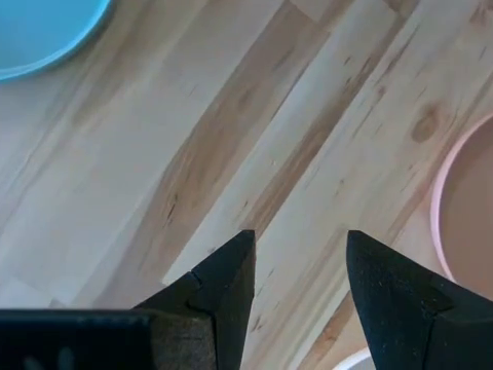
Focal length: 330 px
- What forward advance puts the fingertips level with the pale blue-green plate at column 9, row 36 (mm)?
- 140 mm.
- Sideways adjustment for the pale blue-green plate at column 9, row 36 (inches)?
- Something like 7.3 in left.
